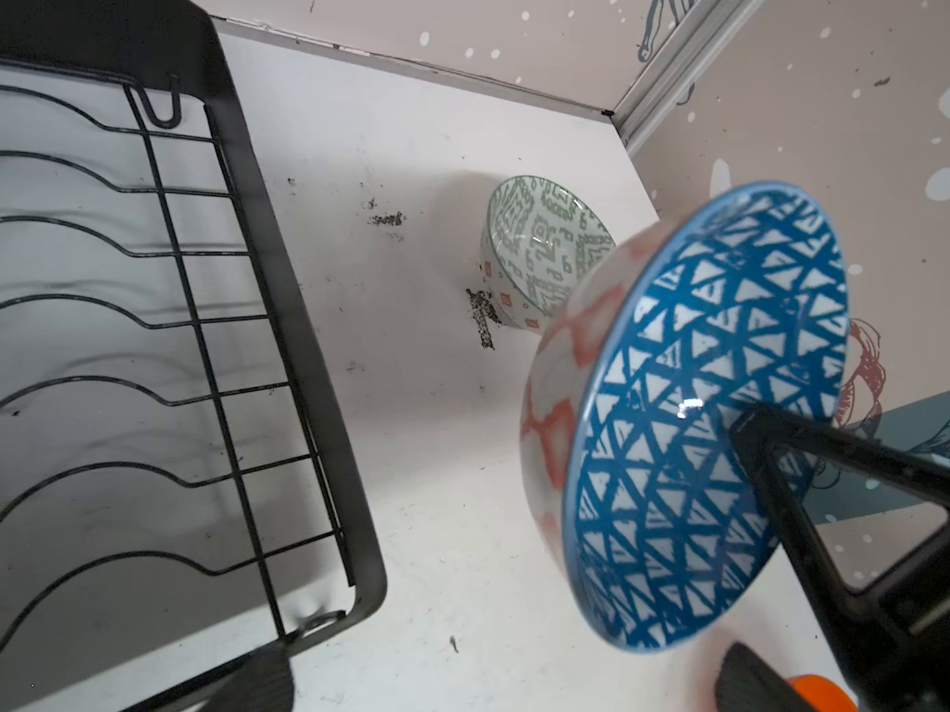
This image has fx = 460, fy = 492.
* **side offset from the jaws to the dish rack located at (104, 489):** Left: 16.4 cm.
* **approach-axis distance from fingertips to the dish rack:** 9.7 cm.
* **the bowl located at (703, 327) left-right relation to gripper:** Right.
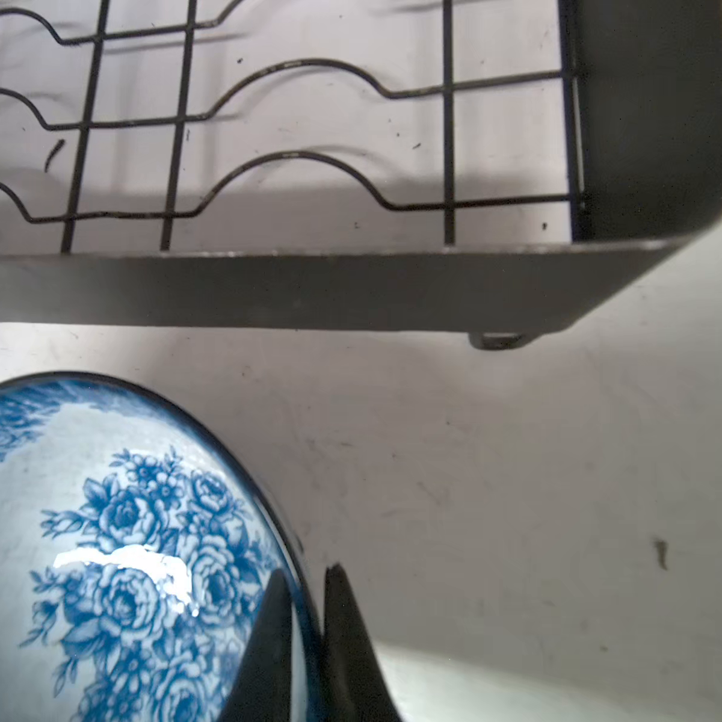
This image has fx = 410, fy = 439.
* **side offset from the jaws to the blue-white floral bowl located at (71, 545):** Left: 7.2 cm.
* **approach-axis distance from fingertips to the blue-white floral bowl:** 2.6 cm.
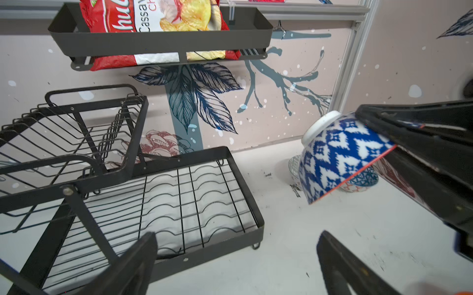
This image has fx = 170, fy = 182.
* **side offset from the jaws to the dish rack located at (82, 191):** Left: 16.3 cm.
* **approach-axis distance from fingertips to the dish rack located at (82, 191):** 7.9 cm.
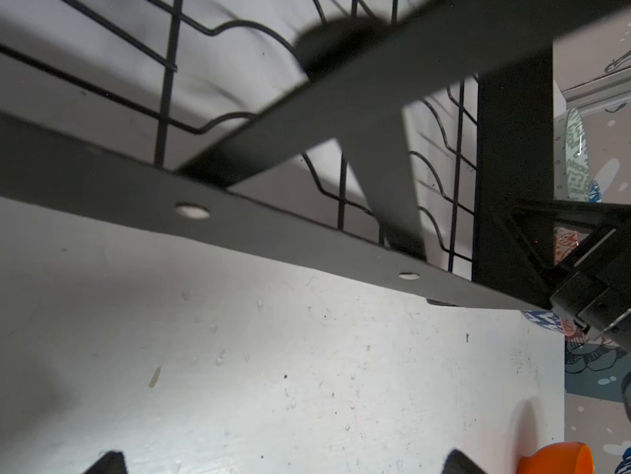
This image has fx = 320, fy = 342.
* **side offset from the jaws to the bowl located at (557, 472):** Right: 29.8 cm.
* **approach-axis distance from fingertips to the bowl:** 15.9 cm.
